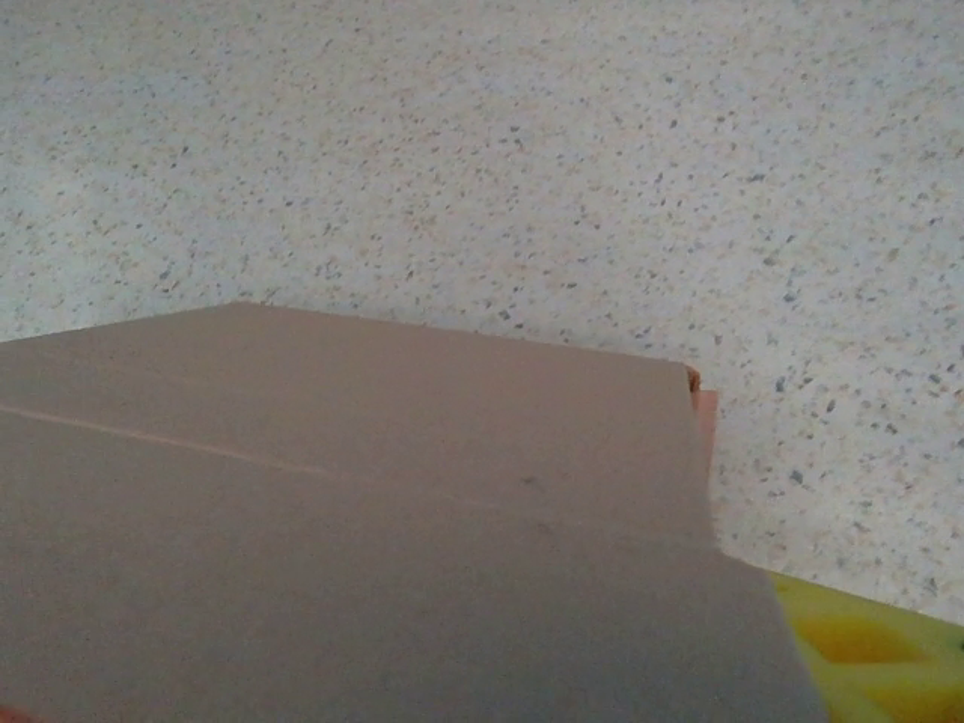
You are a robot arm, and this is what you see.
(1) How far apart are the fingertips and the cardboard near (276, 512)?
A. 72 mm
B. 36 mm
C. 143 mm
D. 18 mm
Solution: B. 36 mm
